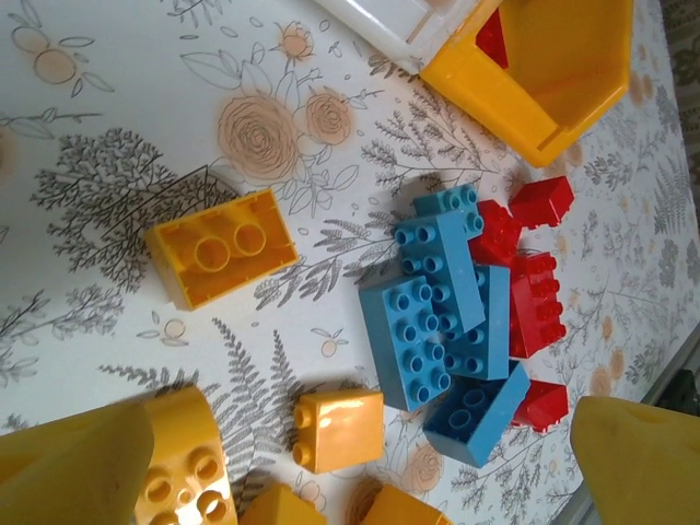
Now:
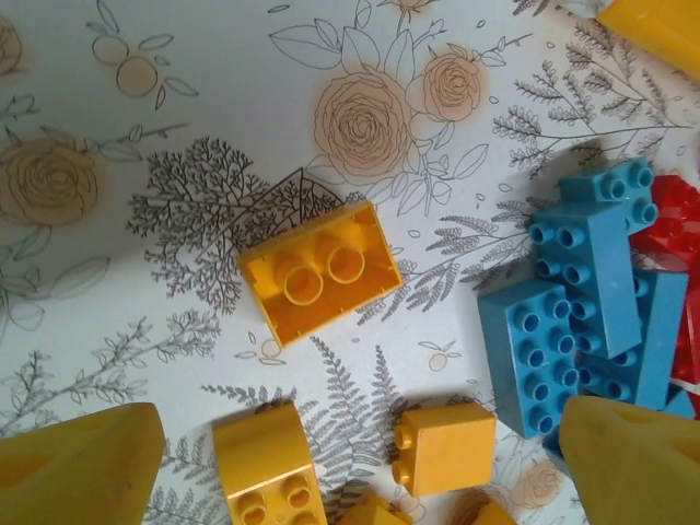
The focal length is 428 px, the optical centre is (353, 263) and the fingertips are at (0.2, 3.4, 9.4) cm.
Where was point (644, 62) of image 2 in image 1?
[461, 123]
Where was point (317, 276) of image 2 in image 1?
[224, 247]
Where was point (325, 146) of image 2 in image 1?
[227, 150]
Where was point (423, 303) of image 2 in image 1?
[313, 293]
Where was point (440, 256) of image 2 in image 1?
[325, 252]
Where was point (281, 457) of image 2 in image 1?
[186, 433]
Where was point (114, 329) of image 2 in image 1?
[5, 302]
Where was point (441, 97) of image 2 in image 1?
[320, 125]
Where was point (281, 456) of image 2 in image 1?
[186, 432]
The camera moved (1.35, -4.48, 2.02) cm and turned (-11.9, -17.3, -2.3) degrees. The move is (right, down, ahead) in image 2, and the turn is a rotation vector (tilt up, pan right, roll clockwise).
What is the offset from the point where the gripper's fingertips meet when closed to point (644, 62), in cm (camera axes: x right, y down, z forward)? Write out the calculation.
Match in image 1: (461, 123)
Lens distortion: small
With the camera's turn undone = (461, 123) rotated by (11.9, 17.3, 2.3) degrees = (646, -7)
Parallax in y = -7 - 62 = -69 px
Pixels from centre = -7 - 263 = -270 px
Depth = (focal length * move down - pixels from centre * move ahead) / parallax = (428 * (-4.48) - (-270) * 2.02) / (-69) = (-1917.44 - (-545.4)) / (-69) = -1372.04 / (-69) = 19.9 cm
Right of the camera ≈ 13.7 cm
Down from the camera ≈ -9.5 cm
Offset = (right, down, depth) - fingertips = (13.7, -9.5, 19.9) - (0.2, 3.4, 9.4) = (13.5, -12.9, 10.5) cm
Would closing now pinch that exact spot? no
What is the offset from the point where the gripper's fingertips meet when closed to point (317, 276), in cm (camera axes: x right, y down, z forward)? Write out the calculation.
Match in image 1: (224, 247)
Lens distortion: small
With the camera's turn undone = (224, 247) rotated by (11.9, 17.3, 2.3) degrees = (358, 155)
Parallax in y = 155 - 276 = -121 px
Pixels from centre = 155 - 263 = -108 px
Depth = (focal length * move down - pixels from centre * move ahead) / parallax = (428 * (-4.48) - (-108) * 2.02) / (-121) = (-1917.44 - (-218.16)) / (-121) = -1699.28 / (-121) = 14.0 cm
Right of the camera = (x - centre x) * depth / focal length = (317 - 353) * 14.0 / 428 = -1.2 cm
Down from the camera = (y - centre y) * depth / focal length = (276 - 263) * 14.0 / 428 = 0.4 cm
Offset = (right, down, depth) - fingertips = (-1.2, 0.4, 14.0) - (0.2, 3.4, 9.4) = (-1.4, -3.0, 4.6) cm
Would closing now pinch that exact spot? no
